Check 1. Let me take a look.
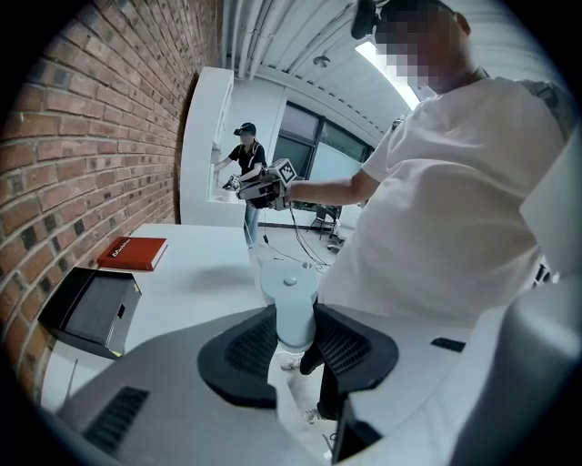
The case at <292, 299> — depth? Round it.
0.1 metres

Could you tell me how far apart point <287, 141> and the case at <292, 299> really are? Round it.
3.0 metres

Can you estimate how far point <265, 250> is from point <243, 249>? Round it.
1.4 metres

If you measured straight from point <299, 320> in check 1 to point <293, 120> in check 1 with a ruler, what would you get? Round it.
3.2 metres

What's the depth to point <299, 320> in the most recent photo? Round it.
0.1 metres

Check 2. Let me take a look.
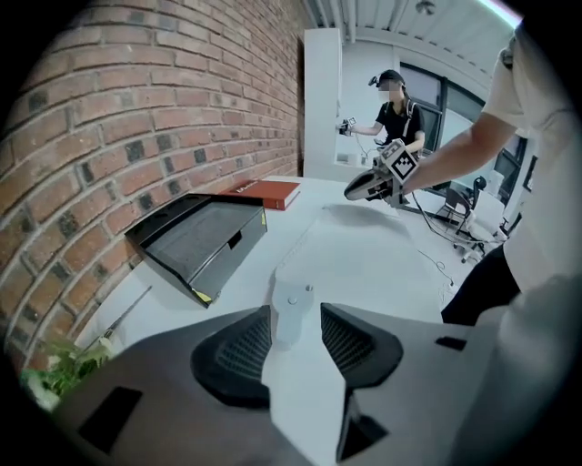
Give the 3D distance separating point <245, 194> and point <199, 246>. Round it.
0.3 metres

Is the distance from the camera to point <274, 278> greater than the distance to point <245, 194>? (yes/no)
no

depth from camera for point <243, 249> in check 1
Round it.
0.6 metres

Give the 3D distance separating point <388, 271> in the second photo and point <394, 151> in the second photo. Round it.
0.3 metres

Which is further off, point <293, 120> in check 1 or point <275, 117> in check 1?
point <293, 120> in check 1

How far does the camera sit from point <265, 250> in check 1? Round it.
2.0 metres

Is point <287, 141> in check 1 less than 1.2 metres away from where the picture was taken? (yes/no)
no

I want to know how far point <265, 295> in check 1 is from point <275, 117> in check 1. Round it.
2.8 metres

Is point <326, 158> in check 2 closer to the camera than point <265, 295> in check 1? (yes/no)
no

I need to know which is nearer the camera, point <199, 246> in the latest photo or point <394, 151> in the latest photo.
point <199, 246> in the latest photo

